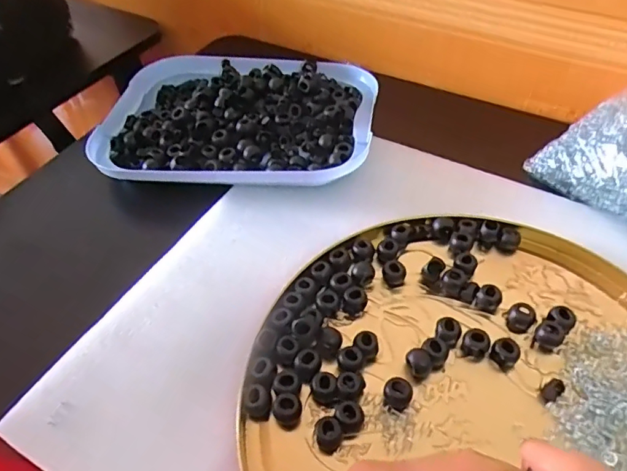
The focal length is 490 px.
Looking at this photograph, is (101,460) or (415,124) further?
(415,124)

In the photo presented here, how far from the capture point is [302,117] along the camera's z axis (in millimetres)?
457

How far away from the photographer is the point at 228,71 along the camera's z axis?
0.493 m

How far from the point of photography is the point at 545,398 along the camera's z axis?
0.991 ft

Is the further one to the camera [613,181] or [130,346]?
[613,181]

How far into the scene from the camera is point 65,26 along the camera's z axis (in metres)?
0.561

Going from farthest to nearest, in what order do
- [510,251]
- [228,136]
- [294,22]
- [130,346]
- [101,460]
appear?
[294,22] → [228,136] → [510,251] → [130,346] → [101,460]

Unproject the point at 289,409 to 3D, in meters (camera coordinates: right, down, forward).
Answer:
(-0.014, 0.104, 0.292)

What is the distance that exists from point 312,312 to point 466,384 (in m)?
0.110

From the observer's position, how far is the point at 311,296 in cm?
34.8

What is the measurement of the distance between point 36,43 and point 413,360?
498 millimetres

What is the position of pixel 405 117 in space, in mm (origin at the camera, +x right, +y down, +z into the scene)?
(124, -160, 659)

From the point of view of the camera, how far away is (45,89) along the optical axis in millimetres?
552

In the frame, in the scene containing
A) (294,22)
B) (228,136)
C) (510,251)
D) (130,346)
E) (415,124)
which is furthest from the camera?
(415,124)

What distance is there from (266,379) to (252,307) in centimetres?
7.0

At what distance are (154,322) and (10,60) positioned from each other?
32.7 centimetres

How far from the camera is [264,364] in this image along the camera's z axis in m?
0.309

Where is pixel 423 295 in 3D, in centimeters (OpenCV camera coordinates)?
(8.1, 4.4, 36.0)

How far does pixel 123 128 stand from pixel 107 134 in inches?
0.66

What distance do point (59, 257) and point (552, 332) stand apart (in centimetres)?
41.3

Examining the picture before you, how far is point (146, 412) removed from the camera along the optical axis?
12.14 inches

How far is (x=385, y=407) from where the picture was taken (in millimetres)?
302

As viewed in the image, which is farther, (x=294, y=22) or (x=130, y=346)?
(x=294, y=22)
